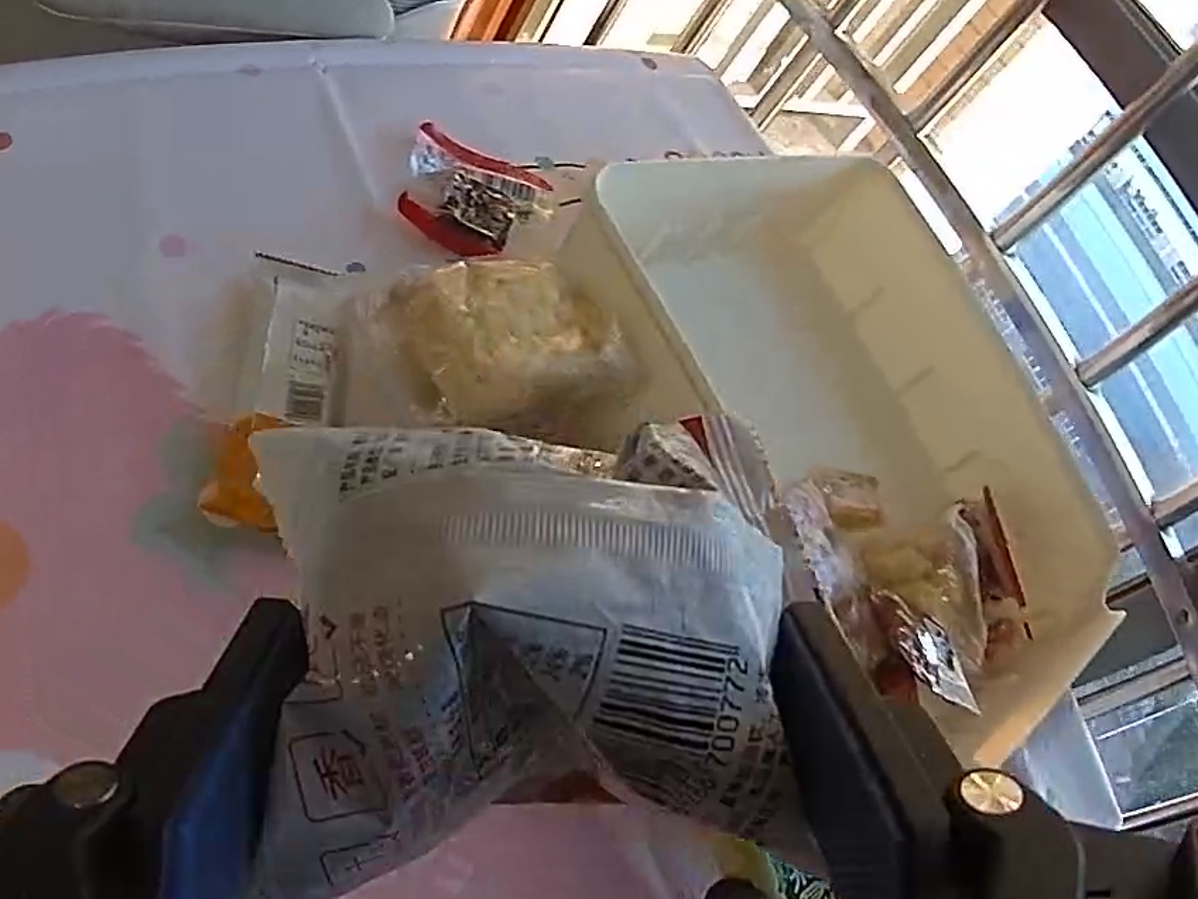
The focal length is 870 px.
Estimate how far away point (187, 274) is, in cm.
37.5
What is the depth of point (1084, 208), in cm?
51.9
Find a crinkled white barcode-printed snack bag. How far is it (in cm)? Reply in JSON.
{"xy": [513, 615], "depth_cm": 9.3}
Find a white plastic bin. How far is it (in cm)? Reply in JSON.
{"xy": [796, 297], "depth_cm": 53.5}
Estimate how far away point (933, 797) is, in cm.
7.3
